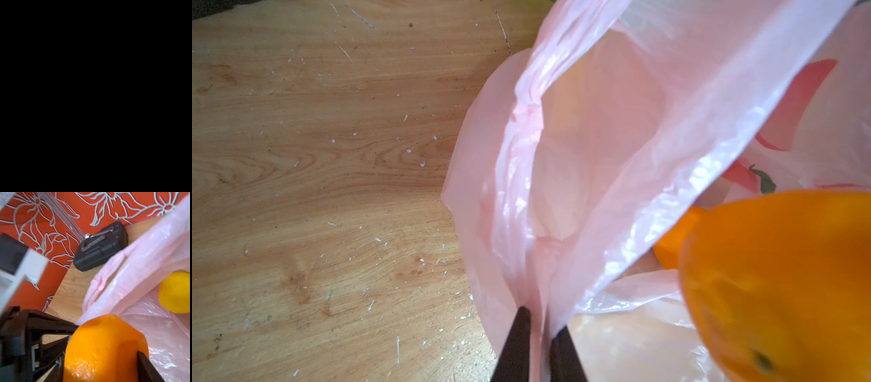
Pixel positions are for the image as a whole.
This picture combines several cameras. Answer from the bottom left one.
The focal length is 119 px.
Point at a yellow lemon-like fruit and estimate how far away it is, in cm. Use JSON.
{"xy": [179, 292], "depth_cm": 21.6}
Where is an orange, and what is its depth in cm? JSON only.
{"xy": [103, 353], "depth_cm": 6.9}
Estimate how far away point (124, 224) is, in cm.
57.1
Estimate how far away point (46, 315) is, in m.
0.16
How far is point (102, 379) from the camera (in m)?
0.06
